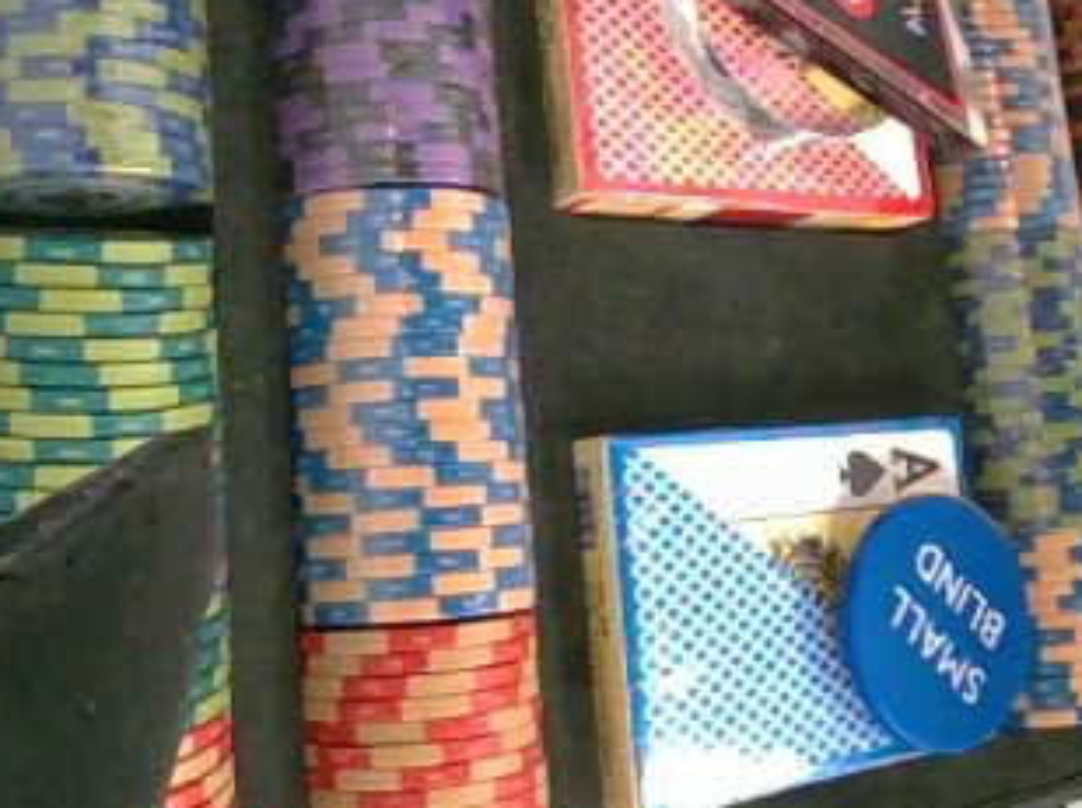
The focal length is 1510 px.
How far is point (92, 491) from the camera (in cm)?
12.2
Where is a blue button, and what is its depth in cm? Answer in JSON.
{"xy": [936, 631], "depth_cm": 28.6}
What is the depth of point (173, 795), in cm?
20.0
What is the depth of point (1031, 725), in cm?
31.6
